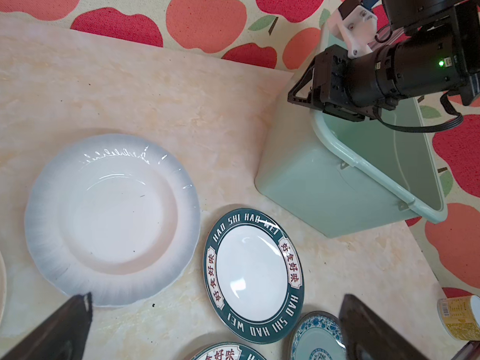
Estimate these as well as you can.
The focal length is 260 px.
How deep is the plastic bin at (351, 175) relative to the fingertips, in the gripper's pointing direction?
Approximately 24.3cm
How far should the end effector advance along its axis to be level with the plain white plate at (112, 207)?
Approximately 23.2cm
In the left-right direction, how far is the plastic bin at (351, 175) from the fingers?
Right: 18.7cm
